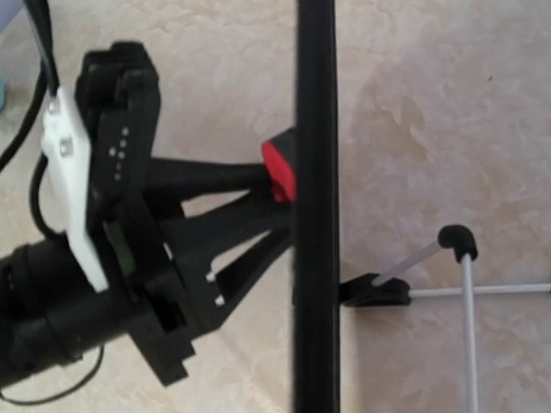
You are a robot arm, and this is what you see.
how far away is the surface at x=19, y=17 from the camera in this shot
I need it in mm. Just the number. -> 631
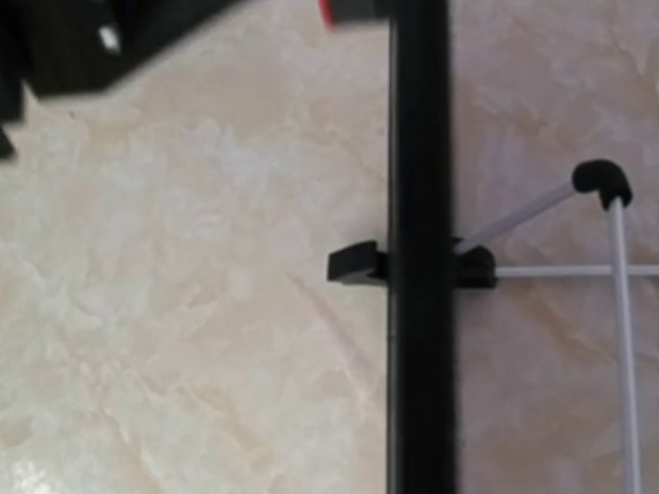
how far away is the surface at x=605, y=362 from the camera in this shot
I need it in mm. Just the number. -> 375
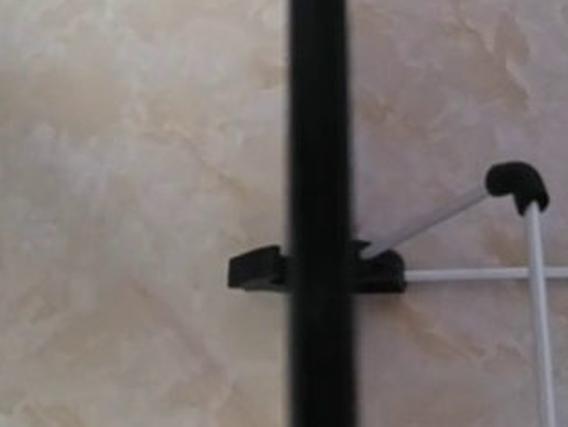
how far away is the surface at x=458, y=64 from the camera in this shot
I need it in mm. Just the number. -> 424
